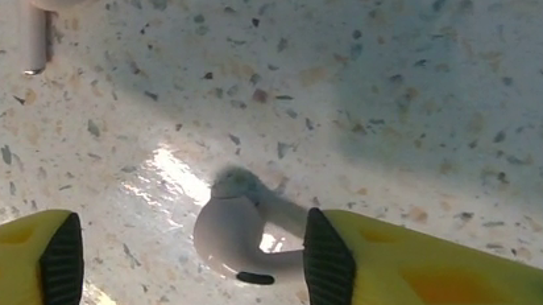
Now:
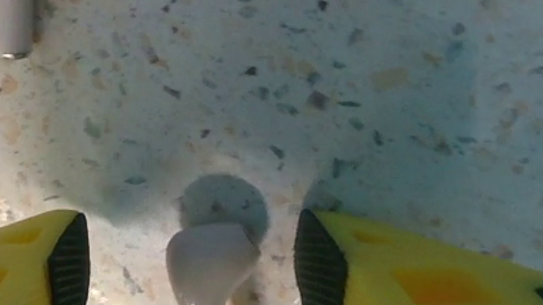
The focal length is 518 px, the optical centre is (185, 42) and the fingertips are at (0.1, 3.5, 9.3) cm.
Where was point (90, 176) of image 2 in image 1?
[94, 167]
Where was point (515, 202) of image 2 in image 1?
[421, 171]
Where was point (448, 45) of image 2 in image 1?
[351, 47]
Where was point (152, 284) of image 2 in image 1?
[147, 258]
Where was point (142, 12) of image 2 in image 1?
[126, 35]
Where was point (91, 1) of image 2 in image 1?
[88, 29]
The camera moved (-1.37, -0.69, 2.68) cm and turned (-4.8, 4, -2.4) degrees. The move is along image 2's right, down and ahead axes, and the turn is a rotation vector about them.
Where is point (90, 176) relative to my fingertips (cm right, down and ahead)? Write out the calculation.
In image 1: (94, 167)
Lens distortion: small
With the camera's turn undone = (94, 167) rotated by (4.8, -4, 2.4) degrees = (54, 119)
Parallax in y = 119 − 176 = -57 px
Pixels from centre = 119 − 42 = 77 px
Depth = (focal length × move down − pixels from centre × move ahead) ÷ parallax = (518 × (-0.69) − 77 × 2.68) ÷ (-57) = (-357.42 − 206.36) ÷ (-57) = -563.78 ÷ (-57) = 9.9 cm
Right of the camera = (x − centre x) × depth ÷ focal length = (90 − 185) × 9.9 ÷ 518 = -1.8 cm
Down from the camera = (y − centre y) × depth ÷ focal length = (176 − 42) × 9.9 ÷ 518 = 2.6 cm
Offset = (right, down, depth) − fingertips = (-1.8, 2.6, 9.9) − (0.1, 3.5, 9.3) = (-1.9, -0.9, 0.6) cm
Would closing now pinch that exact spot? maybe
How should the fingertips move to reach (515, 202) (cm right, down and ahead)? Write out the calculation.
In image 1: (421, 171)
Lens distortion: small
With the camera's turn undone = (421, 171) rotated by (4.8, -4, 2.4) degrees = (371, 131)
Parallax in x = 371 − 515 = -144 px
Pixels from centre = 371 − 185 = 186 px
Depth = (focal length × move right − pixels from centre × move ahead) ÷ parallax = (518 × (-1.37) − 186 × 2.68) ÷ (-144) = (-709.66 − 498.48) ÷ (-144) = -1208.14 ÷ (-144) = 8.4 cm
Right of the camera = (x − centre x) × depth ÷ focal length = (515 − 185) × 8.4 ÷ 518 = 5.4 cm
Down from the camera = (y − centre y) × depth ÷ focal length = (202 − 42) × 8.4 ÷ 518 = 2.6 cm
Offset = (right, down, depth) − fingertips = (5.4, 2.6, 8.4) − (0.1, 3.5, 9.3) = (5.3, -0.9, -0.9) cm
Would closing now pinch that exact spot? no
